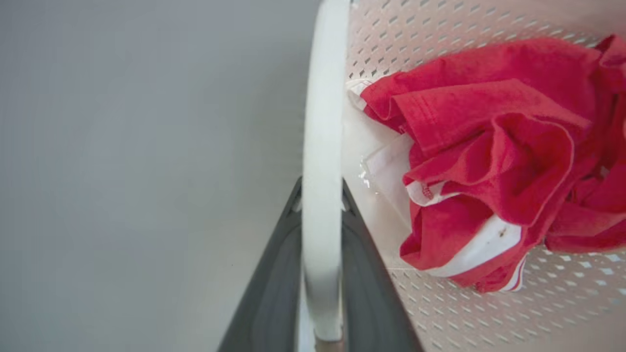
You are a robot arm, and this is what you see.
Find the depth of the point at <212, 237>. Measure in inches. 7.8
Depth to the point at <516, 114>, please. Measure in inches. 5.5
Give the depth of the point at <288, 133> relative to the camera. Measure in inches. 8.3
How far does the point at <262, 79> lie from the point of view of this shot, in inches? 8.1
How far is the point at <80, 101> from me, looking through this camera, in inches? 7.1
